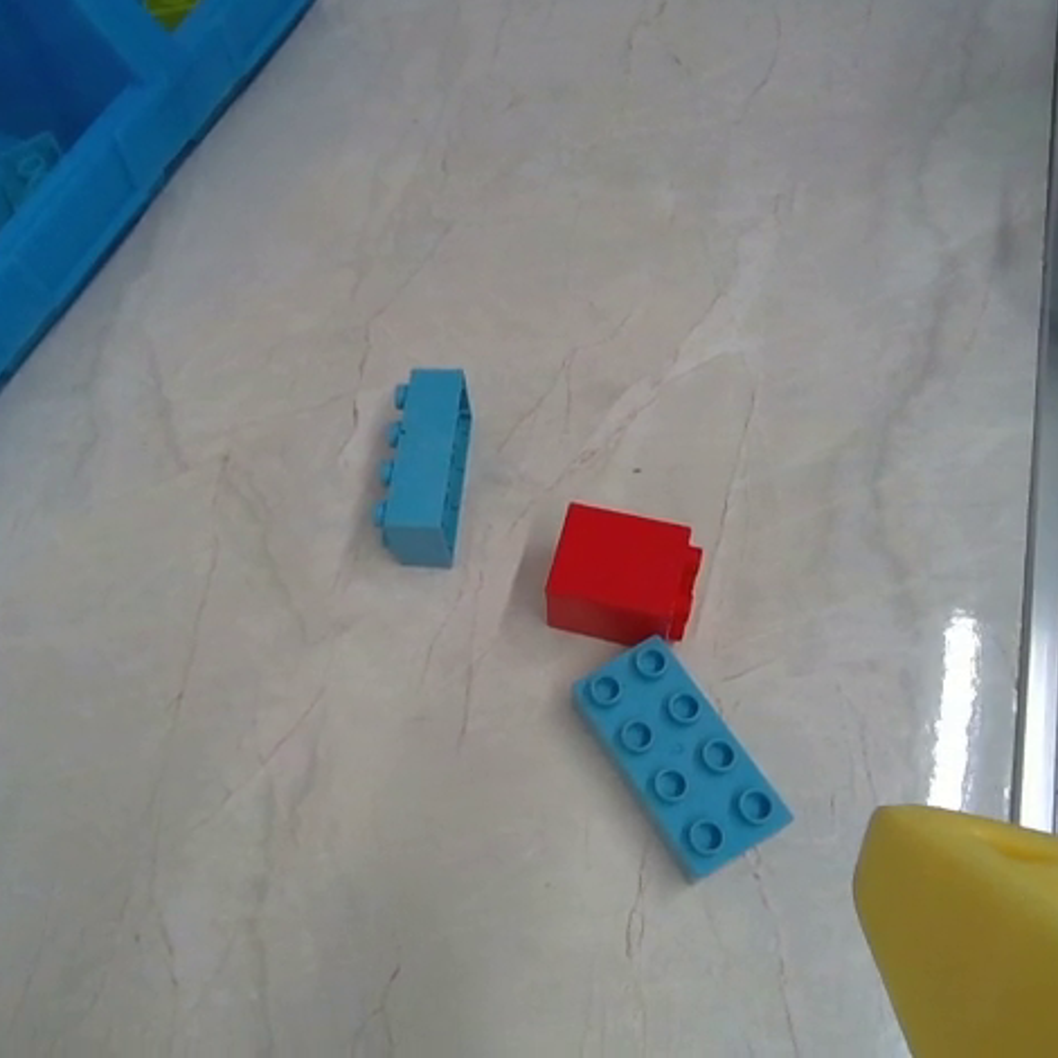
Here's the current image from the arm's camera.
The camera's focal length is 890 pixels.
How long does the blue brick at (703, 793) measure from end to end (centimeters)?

6.3cm

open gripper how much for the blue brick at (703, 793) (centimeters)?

3.2cm

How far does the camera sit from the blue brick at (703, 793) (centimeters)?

24.5cm

